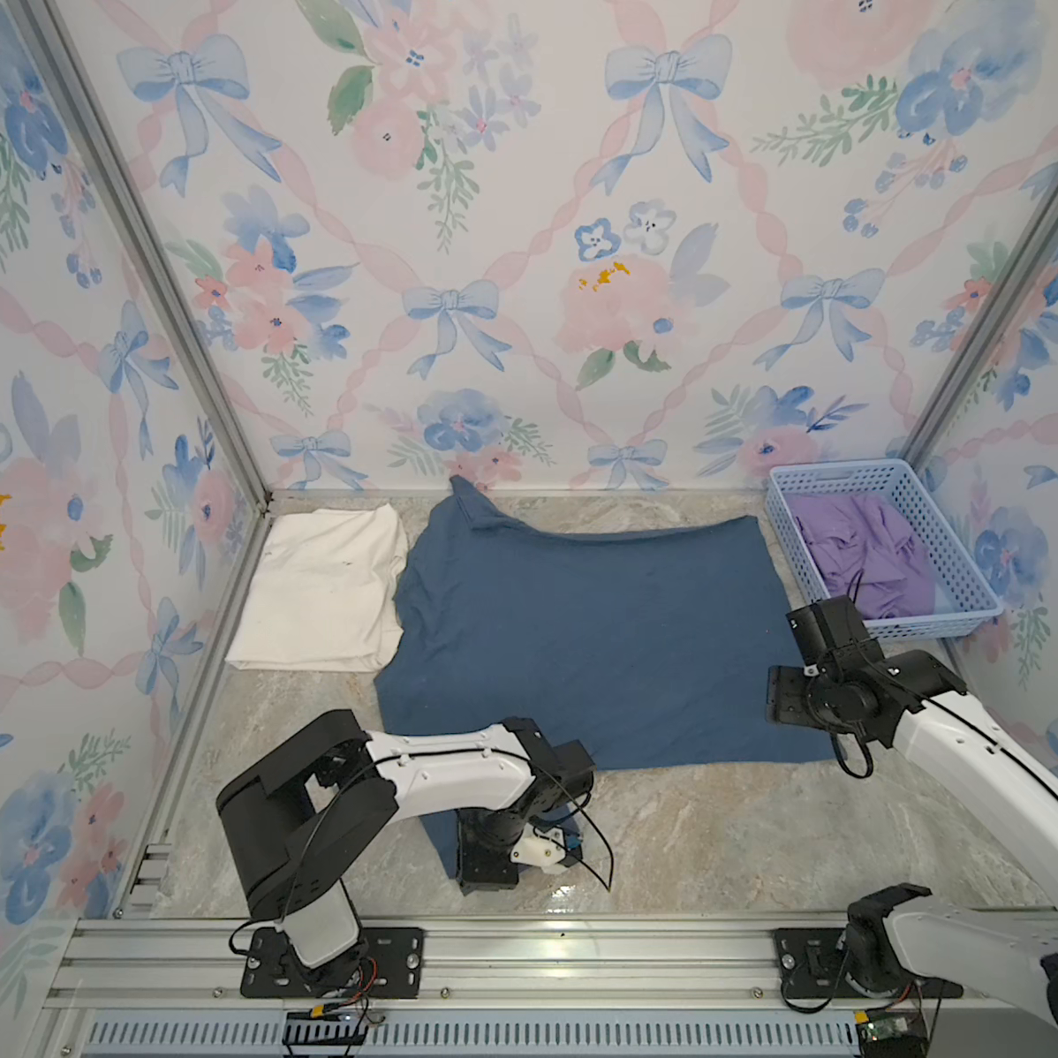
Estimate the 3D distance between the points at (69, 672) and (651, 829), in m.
0.725
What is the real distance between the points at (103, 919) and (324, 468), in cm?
75.9
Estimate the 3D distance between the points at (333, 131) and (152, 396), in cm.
43.3
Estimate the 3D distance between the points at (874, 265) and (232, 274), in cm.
91.2
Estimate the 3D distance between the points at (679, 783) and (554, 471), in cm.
60.1
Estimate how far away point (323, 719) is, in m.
0.491
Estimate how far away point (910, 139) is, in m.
0.813
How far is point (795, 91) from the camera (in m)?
0.778
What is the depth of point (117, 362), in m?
0.862
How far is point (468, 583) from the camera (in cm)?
111.2
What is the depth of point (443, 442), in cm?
118.0
